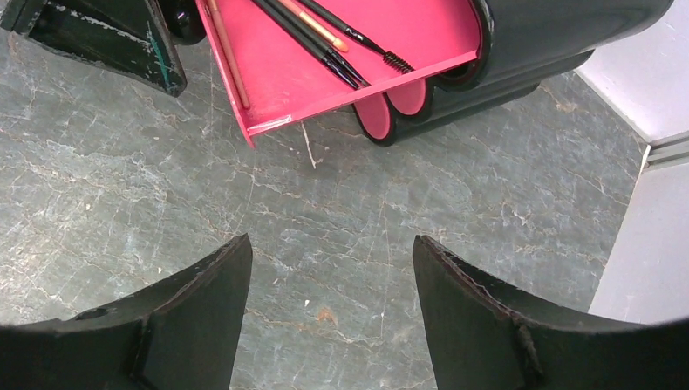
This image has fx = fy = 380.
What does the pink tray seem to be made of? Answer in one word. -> Plastic
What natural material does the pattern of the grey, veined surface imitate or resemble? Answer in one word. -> Marble
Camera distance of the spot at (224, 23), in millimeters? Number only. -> 243
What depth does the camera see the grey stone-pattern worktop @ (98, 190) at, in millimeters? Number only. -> 290
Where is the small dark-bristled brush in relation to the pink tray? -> In the pink tray
